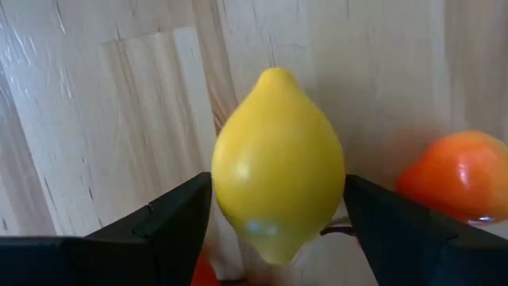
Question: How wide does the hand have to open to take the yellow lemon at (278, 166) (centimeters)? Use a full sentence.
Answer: A grasp on the yellow lemon at (278, 166) requires a jaw opening of about 4.6cm.

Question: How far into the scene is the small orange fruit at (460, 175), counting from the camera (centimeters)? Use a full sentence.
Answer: The scene depth at the small orange fruit at (460, 175) is 8.4cm.

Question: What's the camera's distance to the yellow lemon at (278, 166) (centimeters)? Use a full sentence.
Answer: Seen from the camera, the yellow lemon at (278, 166) lies at a depth of 7.5cm.

